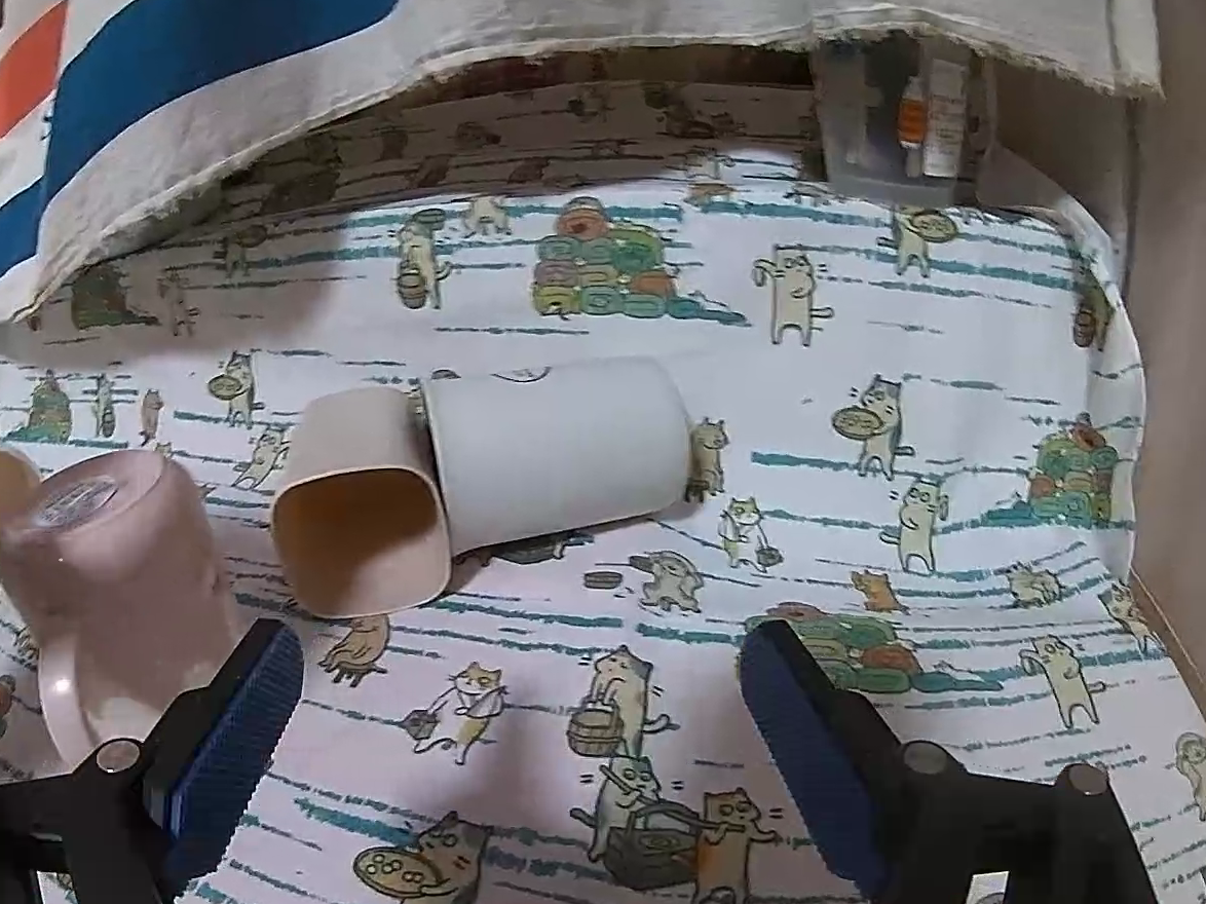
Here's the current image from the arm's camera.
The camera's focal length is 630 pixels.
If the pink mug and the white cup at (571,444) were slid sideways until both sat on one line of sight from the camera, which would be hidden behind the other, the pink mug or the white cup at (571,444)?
the white cup
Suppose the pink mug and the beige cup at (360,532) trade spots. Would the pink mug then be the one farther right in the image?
yes
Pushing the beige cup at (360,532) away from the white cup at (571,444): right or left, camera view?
left
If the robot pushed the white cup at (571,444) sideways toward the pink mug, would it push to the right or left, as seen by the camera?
left
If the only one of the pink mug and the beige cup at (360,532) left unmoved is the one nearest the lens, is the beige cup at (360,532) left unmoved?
no
